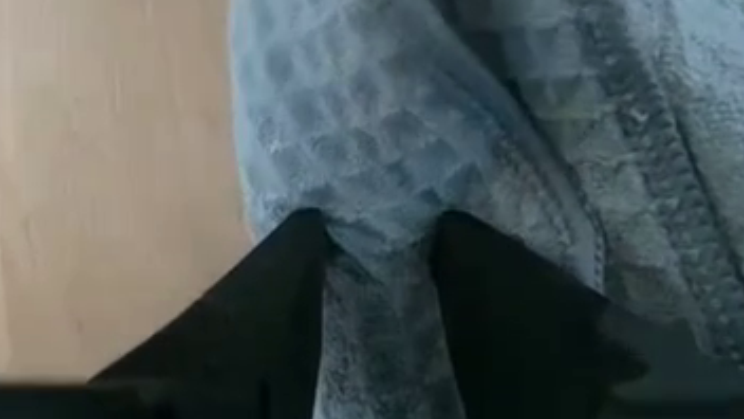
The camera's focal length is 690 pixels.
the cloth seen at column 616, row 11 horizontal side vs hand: right
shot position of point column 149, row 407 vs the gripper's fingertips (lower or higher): lower
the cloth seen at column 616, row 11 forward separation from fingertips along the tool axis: 9 millimeters
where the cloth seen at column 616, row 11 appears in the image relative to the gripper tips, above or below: above
